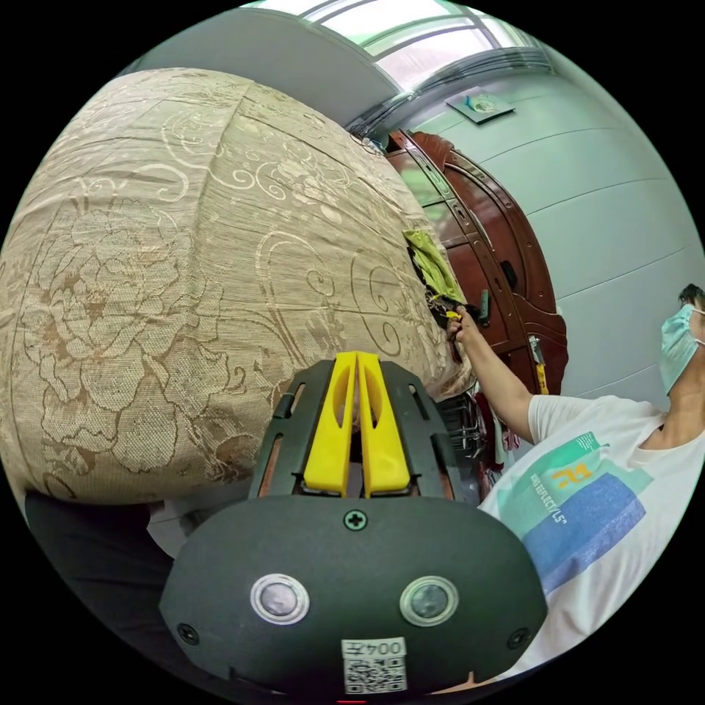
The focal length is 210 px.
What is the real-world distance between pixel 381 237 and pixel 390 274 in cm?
20.1

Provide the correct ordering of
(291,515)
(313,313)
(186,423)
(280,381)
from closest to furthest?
1. (291,515)
2. (186,423)
3. (280,381)
4. (313,313)

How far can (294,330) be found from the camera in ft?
1.026

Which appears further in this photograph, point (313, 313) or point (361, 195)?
point (361, 195)

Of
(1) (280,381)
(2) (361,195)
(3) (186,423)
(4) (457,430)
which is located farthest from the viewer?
(4) (457,430)

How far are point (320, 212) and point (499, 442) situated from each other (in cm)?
121.0

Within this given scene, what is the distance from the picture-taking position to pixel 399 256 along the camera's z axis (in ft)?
2.593

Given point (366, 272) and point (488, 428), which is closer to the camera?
point (366, 272)

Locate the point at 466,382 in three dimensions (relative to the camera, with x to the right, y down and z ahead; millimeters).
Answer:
(573, 127, 973)

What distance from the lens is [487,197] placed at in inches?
43.90

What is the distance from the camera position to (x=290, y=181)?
417 mm

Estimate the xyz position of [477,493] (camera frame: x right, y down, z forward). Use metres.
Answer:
(0.803, 0.890, 1.042)

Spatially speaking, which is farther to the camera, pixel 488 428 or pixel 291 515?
pixel 488 428

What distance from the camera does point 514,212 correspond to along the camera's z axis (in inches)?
40.32

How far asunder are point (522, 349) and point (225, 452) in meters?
1.423

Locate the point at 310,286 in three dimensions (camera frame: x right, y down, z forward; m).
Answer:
(-0.085, -0.135, 0.368)

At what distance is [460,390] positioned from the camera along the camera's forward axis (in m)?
0.952

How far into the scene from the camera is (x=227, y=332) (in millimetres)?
234

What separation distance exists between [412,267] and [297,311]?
735 mm

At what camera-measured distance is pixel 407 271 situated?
792 millimetres

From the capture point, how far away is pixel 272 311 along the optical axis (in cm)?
29.4

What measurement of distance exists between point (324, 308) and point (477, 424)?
39.59 inches

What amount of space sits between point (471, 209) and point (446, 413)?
149.6cm
